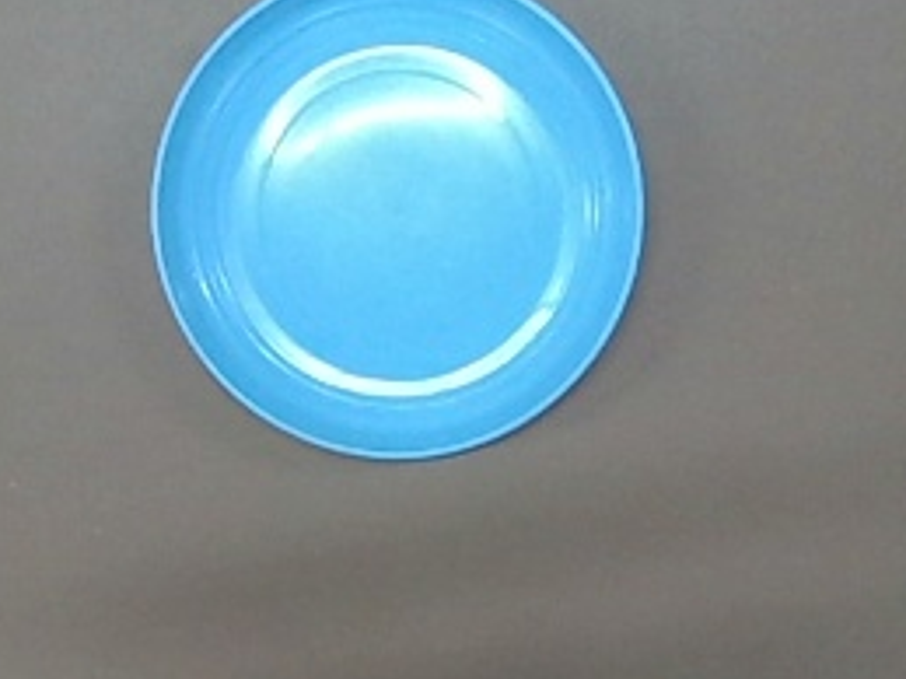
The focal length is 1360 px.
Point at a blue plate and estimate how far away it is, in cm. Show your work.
Pixel: (397, 176)
Edges: (223, 35), (572, 383)
Apparent span = √((572 − 223)² + (383 − 35)²) = 493 px
Real span ≈ 19.9 cm
Depth = focal length × real span ÷ apparent span = 1360 × 19.9 ÷ 493 = 54.9 cm
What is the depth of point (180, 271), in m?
0.559
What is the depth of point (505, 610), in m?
0.597
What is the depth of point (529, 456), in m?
0.584
